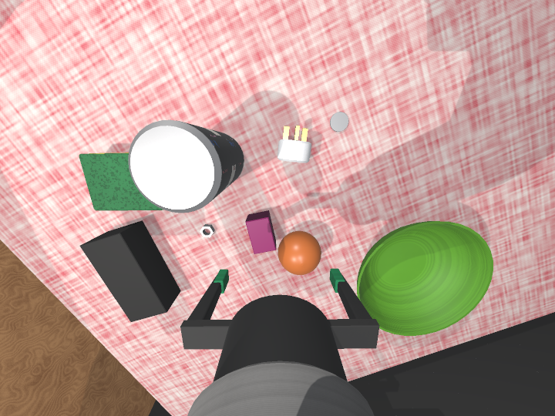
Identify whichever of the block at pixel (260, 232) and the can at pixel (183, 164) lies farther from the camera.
The block.
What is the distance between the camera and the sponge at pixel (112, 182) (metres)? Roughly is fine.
0.23 metres.
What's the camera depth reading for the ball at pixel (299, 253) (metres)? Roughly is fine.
0.24 metres.
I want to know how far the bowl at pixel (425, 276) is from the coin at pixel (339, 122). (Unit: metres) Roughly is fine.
0.26 metres.
